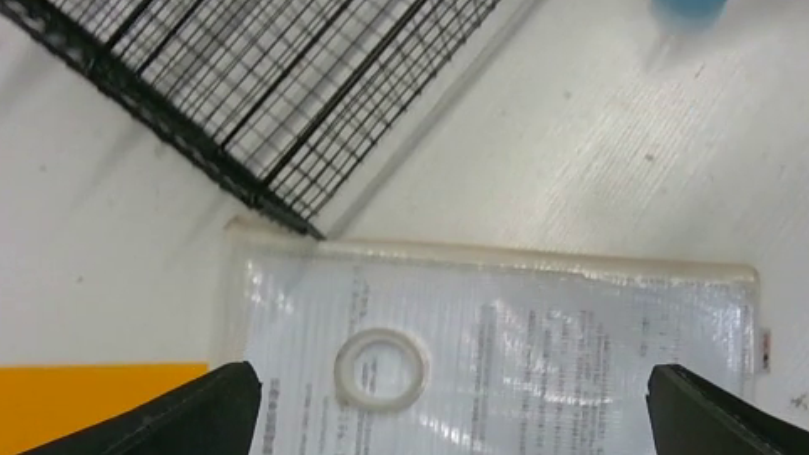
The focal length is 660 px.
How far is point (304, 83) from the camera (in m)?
0.418
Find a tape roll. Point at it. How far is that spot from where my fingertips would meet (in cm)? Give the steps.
Where the fingertips would meet: at (450, 378), depth ≈ 14.9 cm
Tape roll: at (349, 393), depth ≈ 38.3 cm
Ahead = object depth − fingertip depth = 38.3 − 14.9 = 23.4 cm
Right of the fingertips ≈ -6.8 cm
Down from the fingertips ≈ 3.5 cm
Straight-line distance = √(ahead² + right² + down²) = √(23.4² + (-6.8)² + 3.5²) = 24.6 cm
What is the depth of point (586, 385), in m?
0.386
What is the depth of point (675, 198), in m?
0.394
